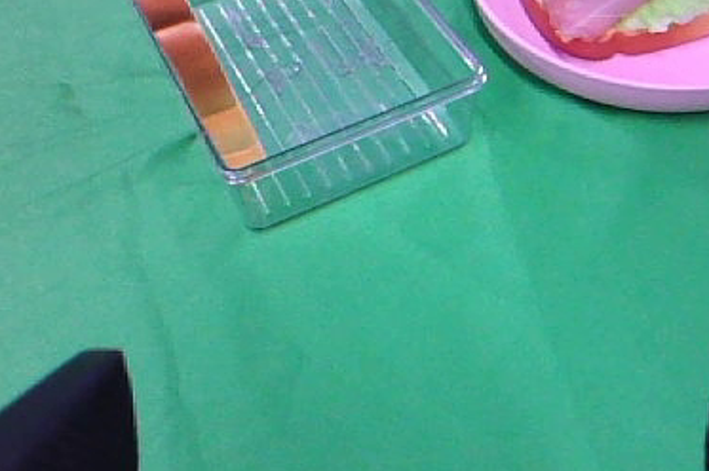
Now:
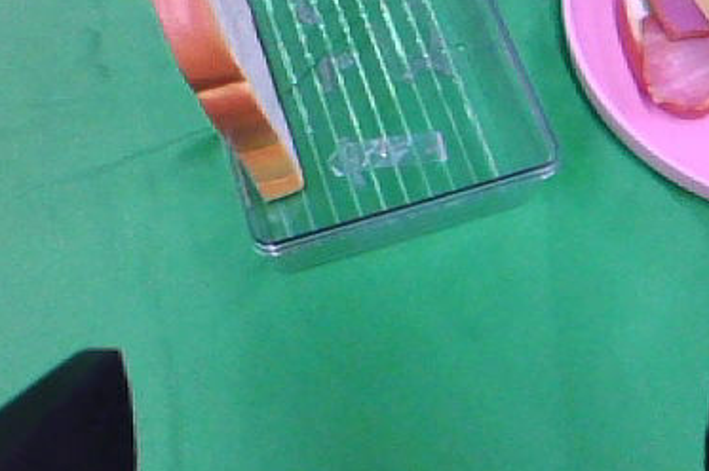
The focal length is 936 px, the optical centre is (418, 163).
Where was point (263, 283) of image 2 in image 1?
[240, 244]
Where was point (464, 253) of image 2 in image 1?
[421, 191]
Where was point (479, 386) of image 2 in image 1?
[454, 291]
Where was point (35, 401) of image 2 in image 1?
on the gripper
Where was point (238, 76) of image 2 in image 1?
[187, 16]
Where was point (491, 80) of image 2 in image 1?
[418, 49]
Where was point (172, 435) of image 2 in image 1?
[169, 379]
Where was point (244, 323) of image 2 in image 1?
[226, 278]
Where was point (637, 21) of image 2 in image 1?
out of view
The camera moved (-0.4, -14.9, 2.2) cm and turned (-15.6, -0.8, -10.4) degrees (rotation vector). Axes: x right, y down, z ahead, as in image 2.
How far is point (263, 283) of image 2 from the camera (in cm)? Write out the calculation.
Same point in image 1: (240, 244)
Lens distortion: small
Corrected for the turn = (240, 244) rotated by (15.6, 0.8, 10.4) degrees = (262, -45)
Parallax in y = -45 - 283 = -328 px
Pixels from centre = -45 - 163 = -208 px
Depth = (focal length · move down - pixels from centre · move ahead) / parallax = (936 · (-14.9) - (-208) · 2.2) / (-328) = (-13946.4 - (-457.6)) / (-328) = -13488.8 / (-328) = 41.1 cm
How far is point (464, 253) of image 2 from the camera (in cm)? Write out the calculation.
Same point in image 1: (421, 191)
Lens distortion: small
Corrected for the turn = (421, 191) rotated by (15.6, 0.8, 10.4) degrees = (453, -66)
Parallax in y = -66 - 253 = -319 px
Pixels from centre = -66 - 163 = -229 px
Depth = (focal length · move down - pixels from centre · move ahead) / parallax = (936 · (-14.9) - (-229) · 2.2) / (-319) = (-13946.4 - (-503.8)) / (-319) = -13442.6 / (-319) = 42.1 cm
